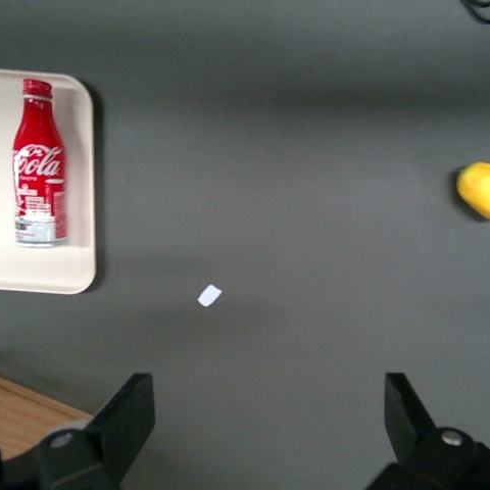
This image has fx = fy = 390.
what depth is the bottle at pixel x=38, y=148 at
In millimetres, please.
449
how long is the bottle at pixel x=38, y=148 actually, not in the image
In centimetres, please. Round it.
19
